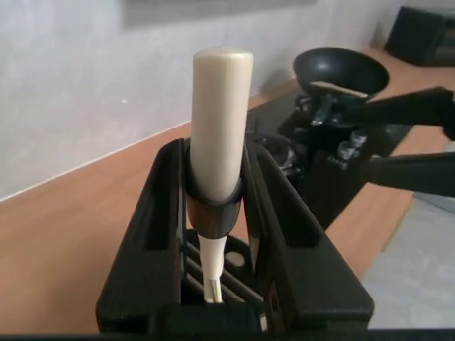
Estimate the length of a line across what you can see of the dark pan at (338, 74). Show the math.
Real span ≈ 27.4 cm
Endpoints: (293, 66), (386, 84)
Apparent span = √((386 − 293)² + (84 − 66)²) = 95 px
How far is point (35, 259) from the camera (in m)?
0.540
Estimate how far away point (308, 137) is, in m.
0.825
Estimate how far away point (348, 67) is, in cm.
104.9
